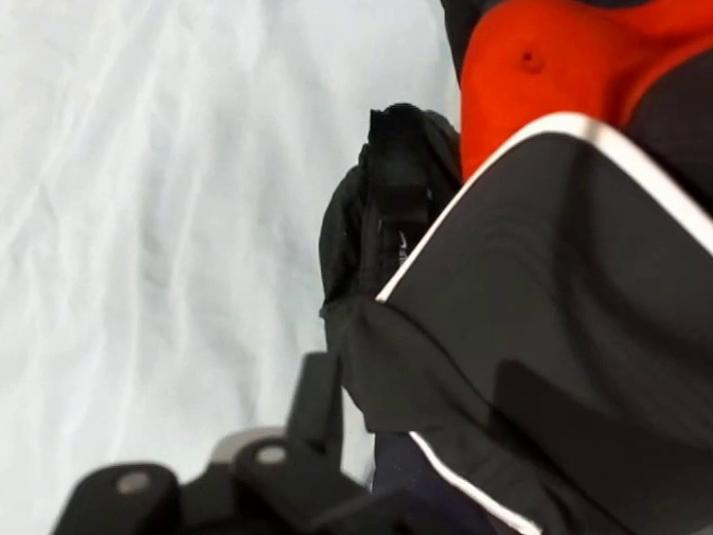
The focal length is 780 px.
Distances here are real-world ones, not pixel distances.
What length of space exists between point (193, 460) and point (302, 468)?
364mm

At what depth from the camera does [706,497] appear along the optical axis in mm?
202

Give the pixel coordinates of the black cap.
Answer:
(534, 261)

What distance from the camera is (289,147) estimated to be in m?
0.44

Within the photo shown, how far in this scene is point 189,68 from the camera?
500 millimetres

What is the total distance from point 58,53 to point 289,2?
0.765 feet

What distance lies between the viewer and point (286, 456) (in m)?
0.12

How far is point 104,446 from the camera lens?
1.672 feet

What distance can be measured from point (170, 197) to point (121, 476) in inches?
15.96

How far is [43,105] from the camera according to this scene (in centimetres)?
60.2

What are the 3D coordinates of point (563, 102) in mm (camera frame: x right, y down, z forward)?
(56, -45, 210)

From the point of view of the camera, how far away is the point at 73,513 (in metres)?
0.10

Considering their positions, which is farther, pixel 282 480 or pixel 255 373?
pixel 255 373

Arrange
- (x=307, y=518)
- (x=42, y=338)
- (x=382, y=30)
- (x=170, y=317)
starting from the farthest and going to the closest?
(x=42, y=338) → (x=170, y=317) → (x=382, y=30) → (x=307, y=518)

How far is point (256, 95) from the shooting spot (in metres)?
0.46

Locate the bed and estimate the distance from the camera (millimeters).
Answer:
(47, 241), 581 millimeters

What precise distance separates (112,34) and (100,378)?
23.5cm

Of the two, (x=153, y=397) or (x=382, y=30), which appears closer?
(x=382, y=30)

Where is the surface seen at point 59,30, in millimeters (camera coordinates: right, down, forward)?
(-217, -174, 598)
